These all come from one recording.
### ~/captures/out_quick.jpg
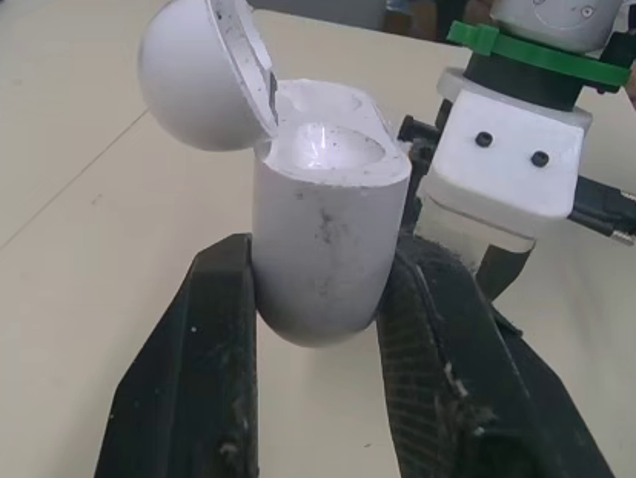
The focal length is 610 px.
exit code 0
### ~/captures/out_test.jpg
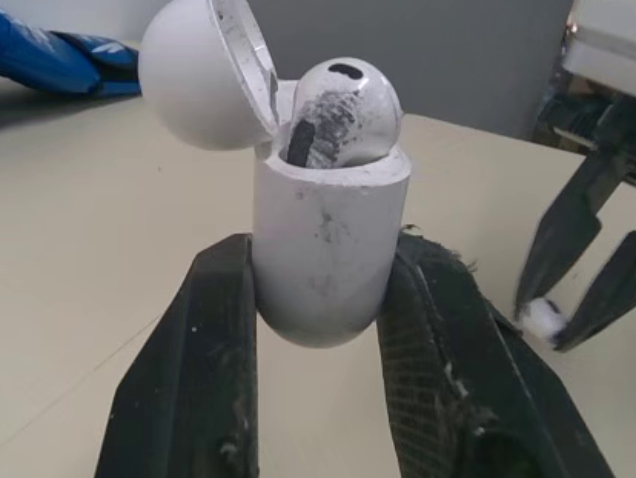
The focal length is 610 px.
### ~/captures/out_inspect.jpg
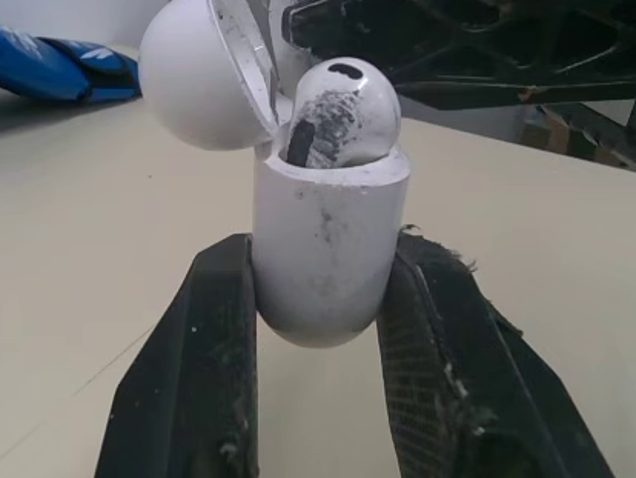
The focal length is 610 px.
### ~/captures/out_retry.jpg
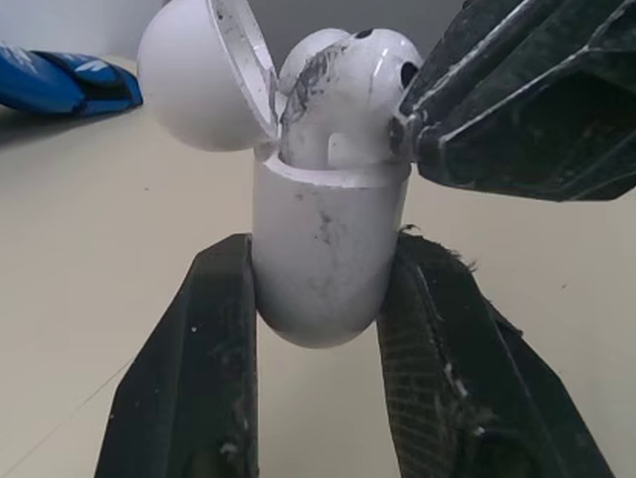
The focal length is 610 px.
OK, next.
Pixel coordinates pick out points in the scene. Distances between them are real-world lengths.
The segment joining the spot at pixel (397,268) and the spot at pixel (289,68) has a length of 1.2 inches.
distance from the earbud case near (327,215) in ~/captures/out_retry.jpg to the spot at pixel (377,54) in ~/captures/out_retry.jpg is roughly 0.8 inches
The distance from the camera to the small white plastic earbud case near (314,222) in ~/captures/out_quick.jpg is 3.0 inches.
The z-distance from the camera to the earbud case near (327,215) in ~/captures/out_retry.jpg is 3.0 inches.
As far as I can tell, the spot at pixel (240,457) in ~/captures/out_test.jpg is 2.4 inches from the camera.
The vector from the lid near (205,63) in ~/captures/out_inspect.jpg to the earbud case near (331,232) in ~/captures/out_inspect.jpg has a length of 1.0 inches.
